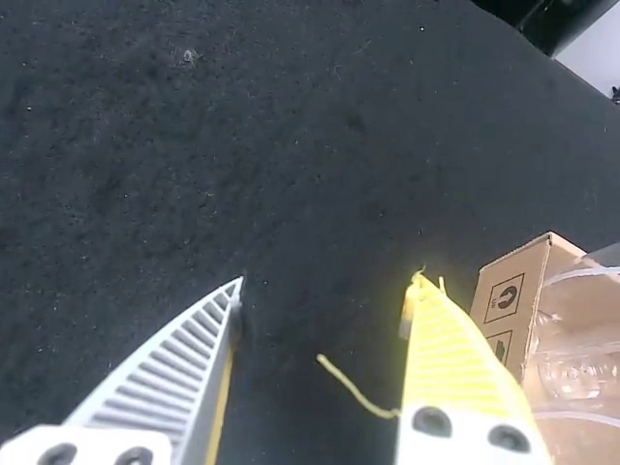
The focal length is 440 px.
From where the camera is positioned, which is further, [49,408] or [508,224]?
[508,224]

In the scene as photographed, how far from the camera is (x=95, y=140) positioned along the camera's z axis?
21.8cm

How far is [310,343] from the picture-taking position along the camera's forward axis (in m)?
0.209

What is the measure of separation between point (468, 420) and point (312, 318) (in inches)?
5.46

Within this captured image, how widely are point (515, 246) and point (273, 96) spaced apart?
175 mm

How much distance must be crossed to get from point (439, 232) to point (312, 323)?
99mm

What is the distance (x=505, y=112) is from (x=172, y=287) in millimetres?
266

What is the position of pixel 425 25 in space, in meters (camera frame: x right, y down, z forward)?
(0.096, -0.153, 0.335)

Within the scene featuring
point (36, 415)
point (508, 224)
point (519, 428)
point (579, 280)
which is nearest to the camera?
point (519, 428)

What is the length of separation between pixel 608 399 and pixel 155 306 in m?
0.247

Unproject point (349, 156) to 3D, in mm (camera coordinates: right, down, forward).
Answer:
(30, -43, 262)

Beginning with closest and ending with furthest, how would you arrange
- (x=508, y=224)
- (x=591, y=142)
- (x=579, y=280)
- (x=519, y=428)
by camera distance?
(x=519, y=428)
(x=579, y=280)
(x=508, y=224)
(x=591, y=142)

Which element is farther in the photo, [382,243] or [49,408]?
[382,243]

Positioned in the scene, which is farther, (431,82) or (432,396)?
(431,82)

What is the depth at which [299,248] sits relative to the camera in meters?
0.228

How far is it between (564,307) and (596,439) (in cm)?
7.4

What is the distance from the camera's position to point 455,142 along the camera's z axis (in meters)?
0.295

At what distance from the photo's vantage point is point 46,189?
201 mm

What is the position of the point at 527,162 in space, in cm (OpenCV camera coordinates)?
(16.0, -4.6, 30.9)

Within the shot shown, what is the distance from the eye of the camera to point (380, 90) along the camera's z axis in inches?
11.54

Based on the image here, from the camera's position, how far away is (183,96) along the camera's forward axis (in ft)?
0.801

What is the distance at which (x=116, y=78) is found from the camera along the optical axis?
23.5 centimetres

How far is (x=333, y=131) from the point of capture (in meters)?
0.266
